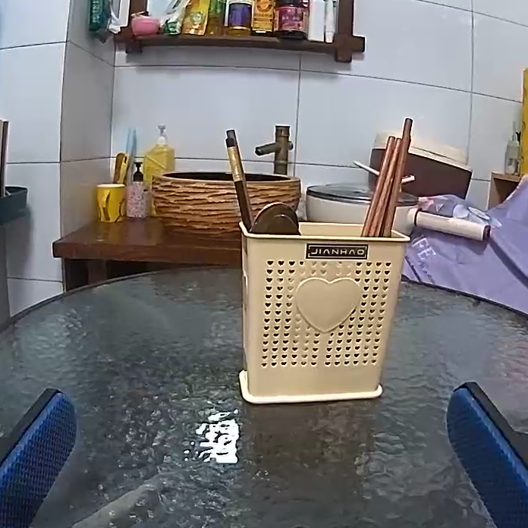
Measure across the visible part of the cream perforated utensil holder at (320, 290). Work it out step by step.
Physical size ≈ 13.4 cm
Edge pixels: (244, 312), (393, 314)
Size in pixels = √((393 − 244)² + (314 − 312)²) = 149 px
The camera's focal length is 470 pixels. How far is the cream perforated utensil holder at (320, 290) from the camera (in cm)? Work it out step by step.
Distance from the camera = focal length × physical size ÷ size in pixels = 470 × 13.4 ÷ 149 = 42.3 cm
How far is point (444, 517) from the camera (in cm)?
26.0
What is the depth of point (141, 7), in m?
1.308
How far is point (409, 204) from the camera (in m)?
1.060
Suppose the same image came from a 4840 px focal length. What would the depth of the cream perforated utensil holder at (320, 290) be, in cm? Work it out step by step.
Distance from the camera = focal length × physical size ÷ size in pixels = 4840 × 13.4 ÷ 149 = 435.3 cm
